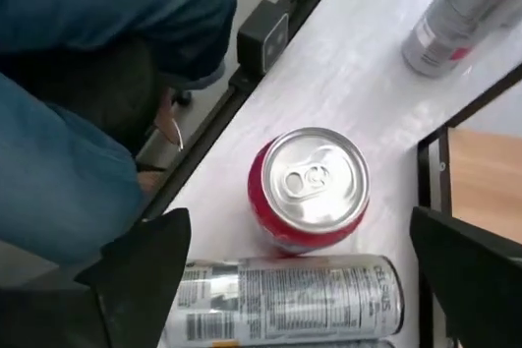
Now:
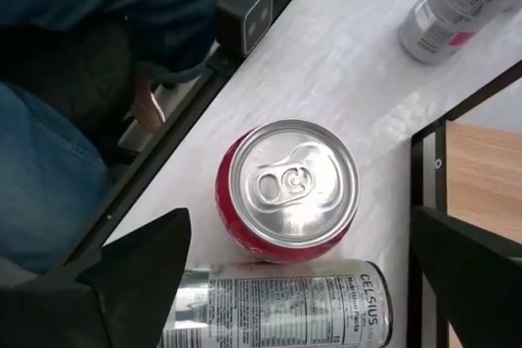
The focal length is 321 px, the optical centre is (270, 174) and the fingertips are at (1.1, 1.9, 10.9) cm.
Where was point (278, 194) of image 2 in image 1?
[302, 189]
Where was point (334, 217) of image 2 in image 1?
[350, 207]
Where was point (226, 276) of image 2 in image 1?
[253, 268]
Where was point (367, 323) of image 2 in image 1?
[380, 309]
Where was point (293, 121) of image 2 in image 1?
[312, 128]
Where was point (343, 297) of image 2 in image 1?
[358, 285]
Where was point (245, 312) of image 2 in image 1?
[271, 298]
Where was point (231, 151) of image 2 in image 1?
[262, 154]
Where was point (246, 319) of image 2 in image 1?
[272, 304]
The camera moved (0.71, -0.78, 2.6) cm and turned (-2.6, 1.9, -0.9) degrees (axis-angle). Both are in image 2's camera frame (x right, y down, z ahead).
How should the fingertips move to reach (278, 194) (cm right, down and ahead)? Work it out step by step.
In image 1: (302, 189)
Lens distortion: small
With the camera's turn undone = (302, 189) rotated by (2.6, -1.9, 0.9) degrees = (291, 175)
Disparity in y = 175 - 194 = -19 px
Pixels from centre = 175 - 174 = 1 px
Depth = (focal length * move down - pixels from centre * move ahead) / disparity = (321 * (-0.78) - 1 * 2.6) / (-19) = (-250.38 - 2.6) / (-19) = -252.98 / (-19) = 13.3 cm
Right of the camera = (x - centre x) * depth / focal length = (278 - 270) * 13.3 / 321 = 0.3 cm
Down from the camera = (y - centre y) * depth / focal length = (194 - 174) * 13.3 / 321 = 0.8 cm
From the fingertips = (right, down, depth) - fingertips = (0.3, 0.8, 13.3) - (1.1, 1.9, 10.9) = (-0.8, -1.1, 2.4) cm
Is that point where the fingertips would close? no
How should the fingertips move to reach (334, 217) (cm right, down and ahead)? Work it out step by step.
In image 1: (350, 207)
Lens distortion: small
With the camera's turn undone = (350, 207) rotated by (2.6, -1.9, 0.9) degrees = (338, 193)
Disparity in y = 193 - 217 = -24 px
Pixels from centre = 193 - 174 = 19 px
Depth = (focal length * move down - pixels from centre * move ahead) / disparity = (321 * (-0.78) - 19 * 2.6) / (-24) = (-250.38 - 49.4) / (-24) = -299.78 / (-24) = 12.5 cm
Right of the camera = (x - centre x) * depth / focal length = (334 - 270) * 12.5 / 321 = 2.5 cm
Down from the camera = (y - centre y) * depth / focal length = (217 - 174) * 12.5 / 321 = 1.7 cm
From the fingertips = (right, down, depth) - fingertips = (2.5, 1.7, 12.5) - (1.1, 1.9, 10.9) = (1.4, -0.2, 1.6) cm
Is that point where the fingertips would close? no
